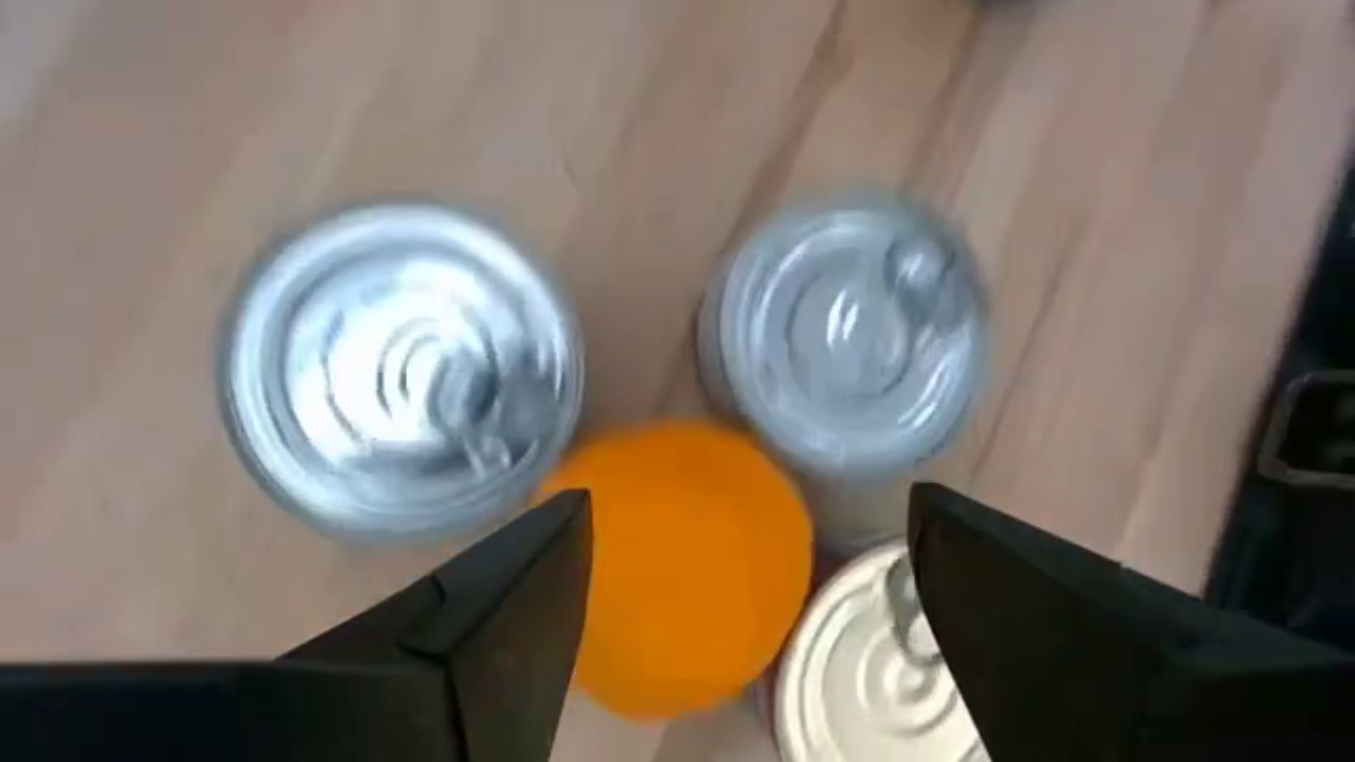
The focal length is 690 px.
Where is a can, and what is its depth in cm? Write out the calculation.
Position in the image: (403, 360)
Edge pixels: (219, 371), (581, 371)
Size in pixels = 581 - 219 = 362 px
Actual size ≈ 8.2 cm
Distance from the camera = focal length · actual size / size in pixels = 690 · 8.2 / 362 = 15.6 cm
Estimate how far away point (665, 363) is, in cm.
21.6
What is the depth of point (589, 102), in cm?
21.2
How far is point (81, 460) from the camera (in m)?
0.177
